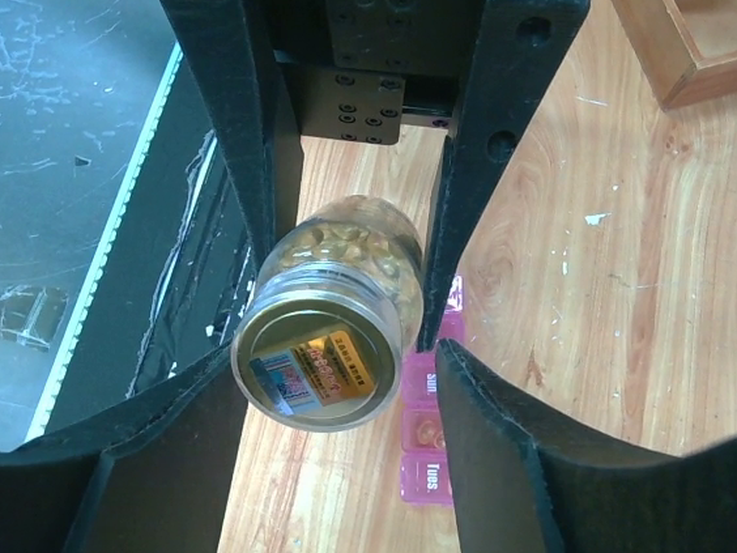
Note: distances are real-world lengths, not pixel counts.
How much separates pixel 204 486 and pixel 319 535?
243 mm

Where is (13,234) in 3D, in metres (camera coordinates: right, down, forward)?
(-0.280, -0.033, 0.396)

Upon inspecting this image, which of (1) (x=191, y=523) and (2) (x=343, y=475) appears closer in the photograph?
(1) (x=191, y=523)

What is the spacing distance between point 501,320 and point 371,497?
0.142 meters

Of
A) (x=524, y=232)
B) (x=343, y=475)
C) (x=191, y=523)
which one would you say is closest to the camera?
(x=191, y=523)

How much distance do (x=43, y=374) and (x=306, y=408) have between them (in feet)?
1.085

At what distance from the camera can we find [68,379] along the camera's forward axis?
1.180 feet

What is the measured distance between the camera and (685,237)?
0.344 meters

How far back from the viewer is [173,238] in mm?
381

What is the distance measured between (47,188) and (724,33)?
0.534 m

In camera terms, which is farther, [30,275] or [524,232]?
[30,275]

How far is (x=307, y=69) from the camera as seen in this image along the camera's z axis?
0.161m

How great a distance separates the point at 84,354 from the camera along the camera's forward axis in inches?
14.31

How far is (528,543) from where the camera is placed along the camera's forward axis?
0.218 ft

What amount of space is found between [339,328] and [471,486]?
0.042m

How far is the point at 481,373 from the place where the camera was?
0.114m

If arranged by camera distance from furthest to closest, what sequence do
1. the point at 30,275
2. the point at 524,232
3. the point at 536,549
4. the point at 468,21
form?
the point at 30,275
the point at 524,232
the point at 468,21
the point at 536,549

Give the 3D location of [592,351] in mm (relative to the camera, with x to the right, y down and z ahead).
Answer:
(146, 49, 331)

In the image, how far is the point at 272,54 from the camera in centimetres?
14.4

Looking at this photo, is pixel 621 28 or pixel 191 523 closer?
pixel 191 523

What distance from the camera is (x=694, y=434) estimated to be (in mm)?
311

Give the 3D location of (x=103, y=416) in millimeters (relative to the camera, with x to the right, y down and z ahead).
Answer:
(-47, 25, 89)

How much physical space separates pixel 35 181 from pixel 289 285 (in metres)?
0.393
